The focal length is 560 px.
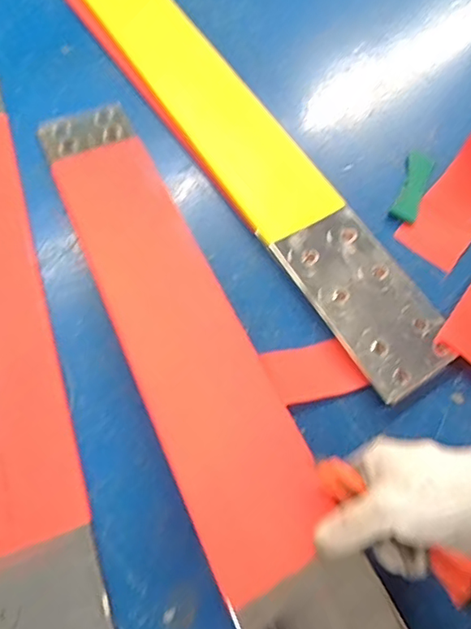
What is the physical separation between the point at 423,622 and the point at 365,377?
0.616 ft

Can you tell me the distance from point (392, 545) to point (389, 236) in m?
0.310

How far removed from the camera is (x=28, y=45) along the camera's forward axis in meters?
0.695

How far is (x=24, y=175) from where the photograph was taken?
0.594 meters

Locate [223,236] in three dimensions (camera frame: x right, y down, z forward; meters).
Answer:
(-0.012, -0.081, 0.573)

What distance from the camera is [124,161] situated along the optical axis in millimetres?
583

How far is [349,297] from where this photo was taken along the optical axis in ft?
1.723

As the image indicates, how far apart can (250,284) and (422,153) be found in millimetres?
272

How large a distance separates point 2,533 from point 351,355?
1.015ft

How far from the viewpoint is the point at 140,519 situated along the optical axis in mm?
455

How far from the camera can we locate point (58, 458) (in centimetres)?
47.1

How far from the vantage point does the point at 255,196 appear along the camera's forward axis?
1.865ft

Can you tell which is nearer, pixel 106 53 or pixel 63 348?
pixel 63 348

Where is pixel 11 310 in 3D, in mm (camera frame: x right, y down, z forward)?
(-204, -5, 525)

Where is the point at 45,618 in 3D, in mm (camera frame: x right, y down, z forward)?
(-132, 212, 420)

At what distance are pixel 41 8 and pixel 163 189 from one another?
378mm

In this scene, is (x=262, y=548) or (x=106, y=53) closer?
(x=262, y=548)

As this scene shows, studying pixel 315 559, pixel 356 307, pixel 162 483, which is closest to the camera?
pixel 315 559

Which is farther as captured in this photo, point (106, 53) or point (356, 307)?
point (106, 53)

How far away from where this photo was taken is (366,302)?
1.710 feet

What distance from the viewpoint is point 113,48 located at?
27.00 inches

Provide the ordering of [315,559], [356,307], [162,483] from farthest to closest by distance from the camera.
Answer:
[356,307] > [162,483] > [315,559]

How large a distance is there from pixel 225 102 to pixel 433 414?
40.2 cm
